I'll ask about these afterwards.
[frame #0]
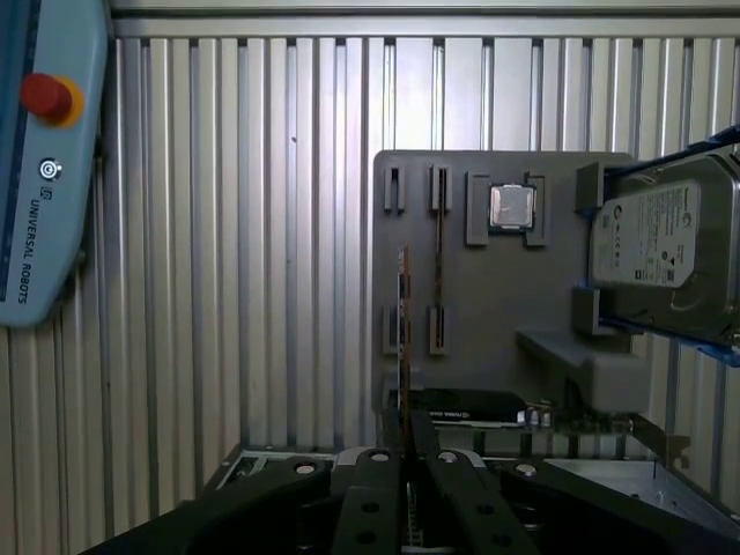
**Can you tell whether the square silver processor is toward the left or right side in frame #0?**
Right

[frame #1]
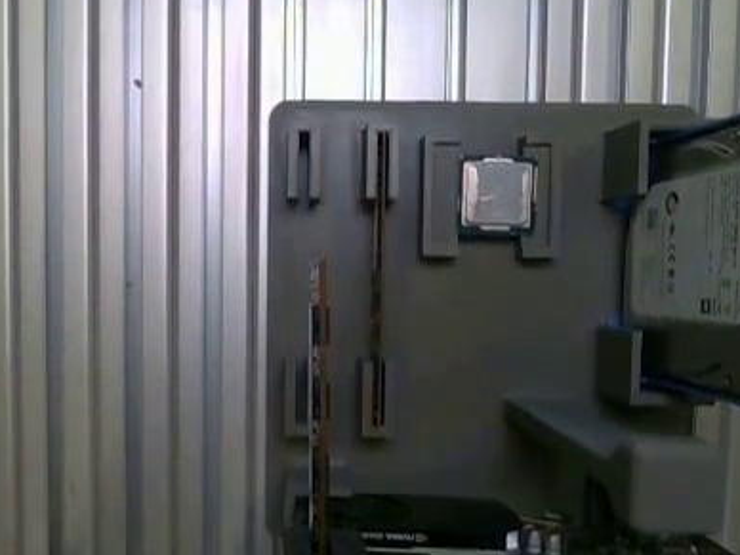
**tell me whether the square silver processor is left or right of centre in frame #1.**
Right

